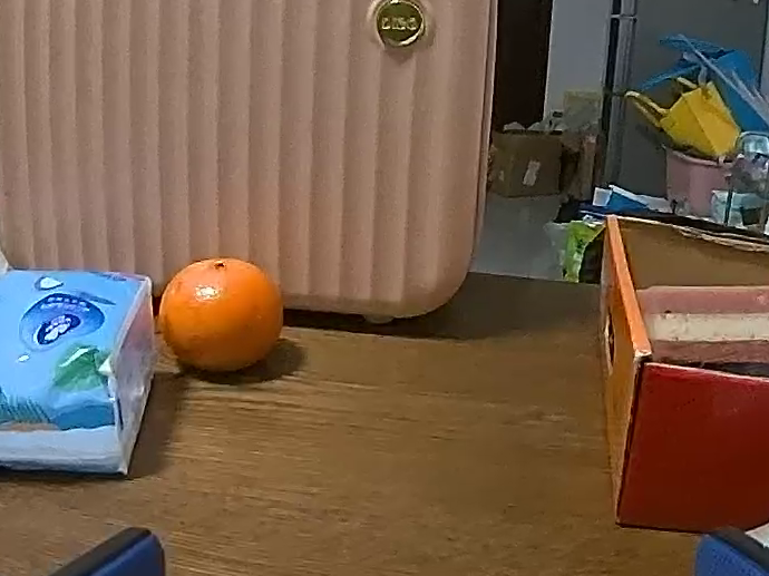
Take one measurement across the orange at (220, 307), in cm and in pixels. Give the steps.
Actual size ≈ 5.8 cm
Endpoints: (220, 259), (220, 372)
Apparent size = 372 - 259 = 113 px
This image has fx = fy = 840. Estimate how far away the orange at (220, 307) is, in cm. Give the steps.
Distance = focal length × actual size / apparent size = 840 × 5.8 / 113 = 43.1 cm
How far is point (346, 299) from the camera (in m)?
0.475
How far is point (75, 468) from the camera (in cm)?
31.6
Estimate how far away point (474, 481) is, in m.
0.346
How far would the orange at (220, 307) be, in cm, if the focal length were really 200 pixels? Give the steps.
Distance = focal length × actual size / apparent size = 200 × 5.8 / 113 = 10.3 cm
